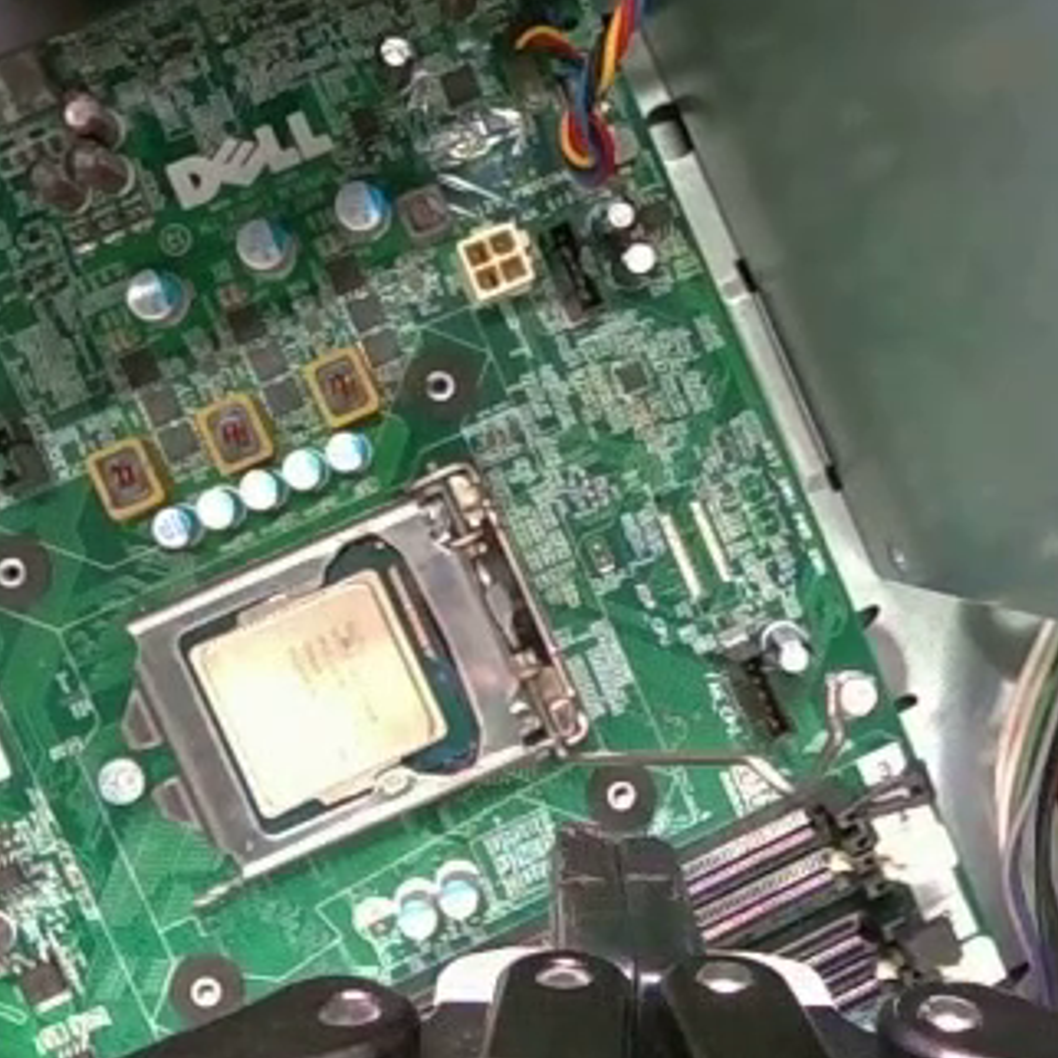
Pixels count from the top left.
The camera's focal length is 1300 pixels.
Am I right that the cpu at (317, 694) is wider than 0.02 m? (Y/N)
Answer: Y
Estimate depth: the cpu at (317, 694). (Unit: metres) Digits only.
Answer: 0.208
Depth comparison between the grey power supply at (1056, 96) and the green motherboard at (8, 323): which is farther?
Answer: green motherboard
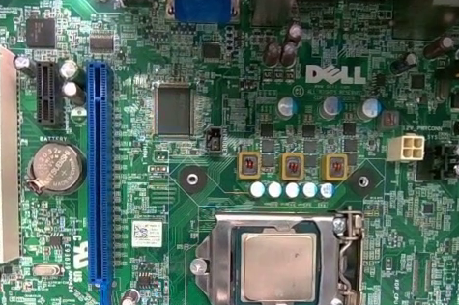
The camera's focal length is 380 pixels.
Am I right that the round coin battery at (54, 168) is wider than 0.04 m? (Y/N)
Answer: N
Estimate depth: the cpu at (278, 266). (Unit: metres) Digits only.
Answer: 0.163
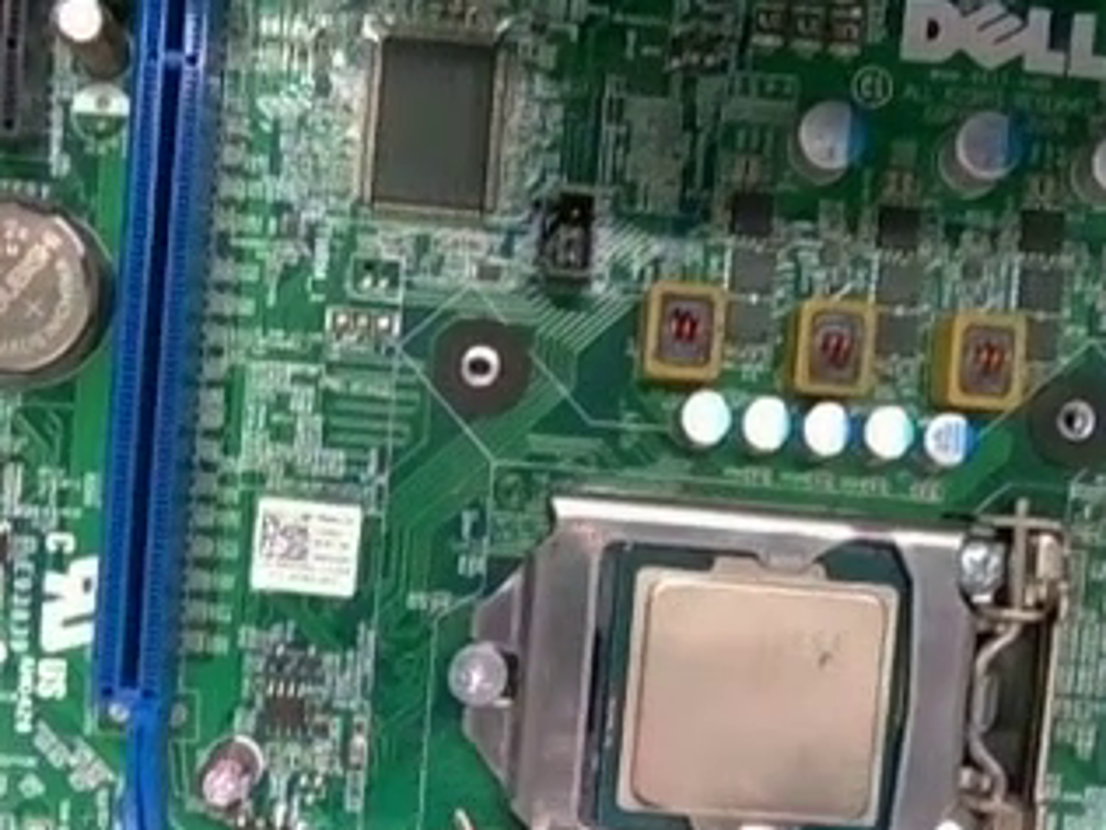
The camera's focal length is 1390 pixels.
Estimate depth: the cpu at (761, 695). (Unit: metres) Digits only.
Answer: 0.169
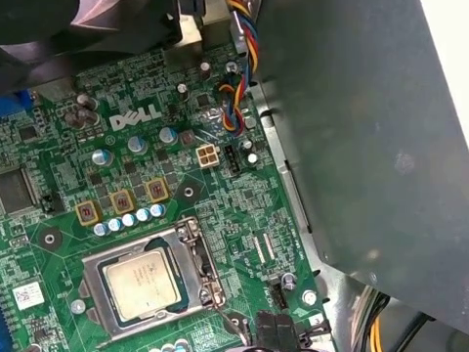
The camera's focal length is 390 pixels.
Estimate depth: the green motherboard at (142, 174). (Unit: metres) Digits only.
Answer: 0.204
